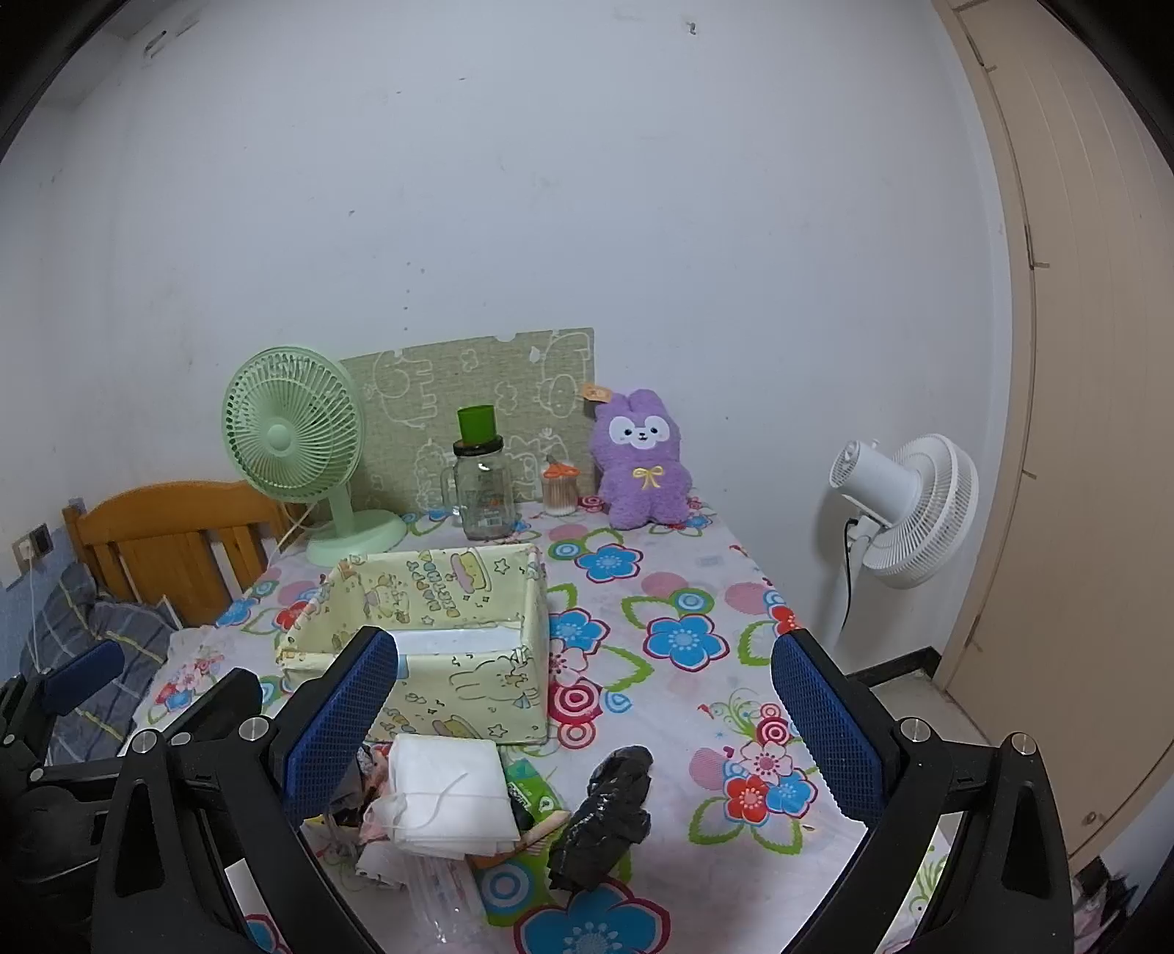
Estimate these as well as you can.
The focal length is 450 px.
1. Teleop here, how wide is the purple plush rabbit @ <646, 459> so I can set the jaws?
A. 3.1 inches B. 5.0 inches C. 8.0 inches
B. 5.0 inches
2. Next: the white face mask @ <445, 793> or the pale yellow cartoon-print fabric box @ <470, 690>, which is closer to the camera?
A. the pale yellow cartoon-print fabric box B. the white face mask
B. the white face mask
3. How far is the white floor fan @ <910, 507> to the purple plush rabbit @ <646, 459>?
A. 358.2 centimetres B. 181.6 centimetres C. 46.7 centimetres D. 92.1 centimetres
C. 46.7 centimetres
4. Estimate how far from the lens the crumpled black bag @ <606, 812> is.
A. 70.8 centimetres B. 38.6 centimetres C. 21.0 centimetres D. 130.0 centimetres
C. 21.0 centimetres
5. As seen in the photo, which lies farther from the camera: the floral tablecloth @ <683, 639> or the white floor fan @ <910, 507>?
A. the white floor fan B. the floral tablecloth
A. the white floor fan
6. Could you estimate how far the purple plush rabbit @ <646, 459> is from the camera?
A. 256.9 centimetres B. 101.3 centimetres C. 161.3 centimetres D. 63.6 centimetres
D. 63.6 centimetres
